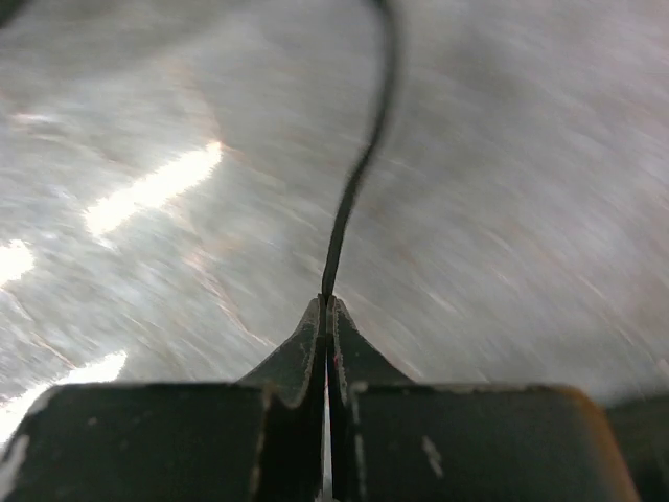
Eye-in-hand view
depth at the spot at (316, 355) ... 0.09 m
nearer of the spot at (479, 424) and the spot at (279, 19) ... The spot at (479, 424)
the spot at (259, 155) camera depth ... 0.14 m
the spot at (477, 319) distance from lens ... 0.19 m
